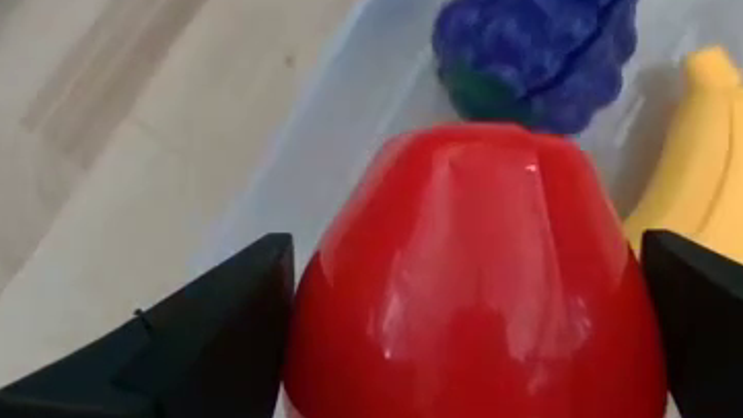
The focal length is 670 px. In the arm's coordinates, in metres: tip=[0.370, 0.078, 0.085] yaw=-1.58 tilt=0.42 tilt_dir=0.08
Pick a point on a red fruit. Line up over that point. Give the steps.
Red fruit: pixel (474, 371)
Going straight down, the gripper lands at: (467, 258)
Error right in the picture ~ -0.002 m
Error up in the picture ~ -0.007 m
Picture right, in the arm's axes = (cos(yaw), sin(yaw)) = (cos(-1.58), sin(-1.58)) = (-0.009, -1.000)
Picture up, in the arm's axes = (-sin(yaw), cos(yaw)) = (1.000, -0.009)
Move = error right * picture right + error up * picture up = -0.002 * (-0.009, -1.000) + (-0.007) * (1.000, -0.009) = (-0.007, 0.002) m
Goal = tip + move = (0.370, 0.078) + (-0.007, 0.002) = (0.363, 0.080) m
Length of the move = sqrt((-0.007)**2 + 0.002**2) = 0.007 m
Lined up already (within 0.02 m)? 0.007 < 0.02, so yes
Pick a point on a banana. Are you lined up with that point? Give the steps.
Banana: pixel (717, 196)
Going straight down, the gripper lands at: (467, 258)
Error right in the picture ~ 0.064 m
Error up in the picture ~ 0.010 m
Picture right, in the arm's axes = (cos(yaw), sin(yaw)) = (cos(-1.58), sin(-1.58)) = (-0.009, -1.000)
Picture up, in the arm's axes = (-sin(yaw), cos(yaw)) = (1.000, -0.009)
Move = error right * picture right + error up * picture up = 0.064 * (-0.009, -1.000) + 0.010 * (1.000, -0.009) = (0.009, -0.064) m
Goal = tip + move = (0.370, 0.078) + (0.009, -0.064) = (0.379, 0.014) m
Length of the move = sqrt(0.009**2 + (-0.064)**2) = 0.065 m
Lined up (within 0.02 m)? 0.065 >= 0.02, so no
